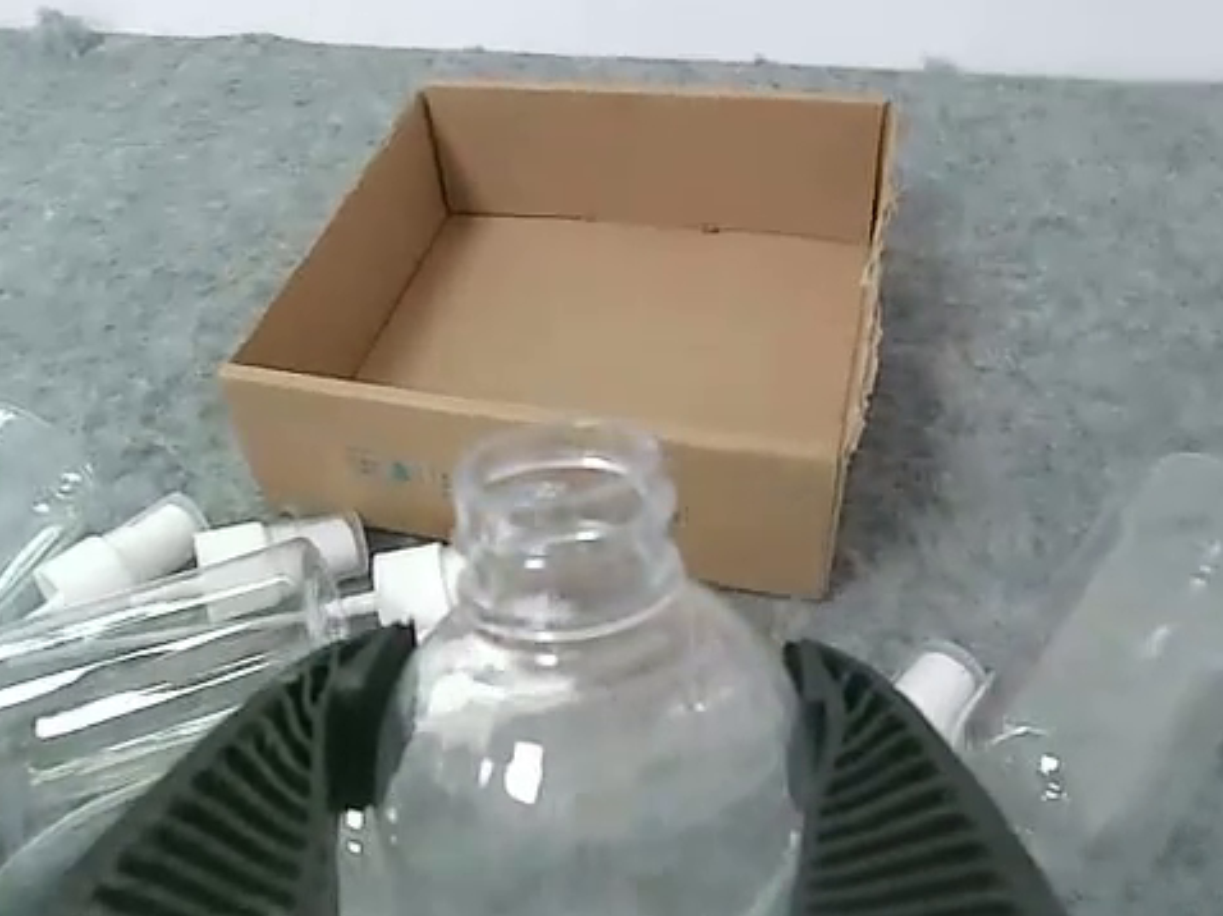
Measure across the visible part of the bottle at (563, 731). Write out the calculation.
Real size ≈ 4.0 cm
Opposite edges: (385, 731), (789, 731)
Apparent size = 789 - 385 = 404 px
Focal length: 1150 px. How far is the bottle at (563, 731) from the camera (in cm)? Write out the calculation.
Depth = focal length × real size / apparent size = 1150 × 4.0 / 404 = 11.4 cm
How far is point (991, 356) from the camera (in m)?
0.341
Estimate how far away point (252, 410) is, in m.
0.290
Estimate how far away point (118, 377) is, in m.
0.374
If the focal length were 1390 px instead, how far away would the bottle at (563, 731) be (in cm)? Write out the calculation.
Depth = focal length × real size / apparent size = 1390 × 4.0 / 404 = 13.8 cm
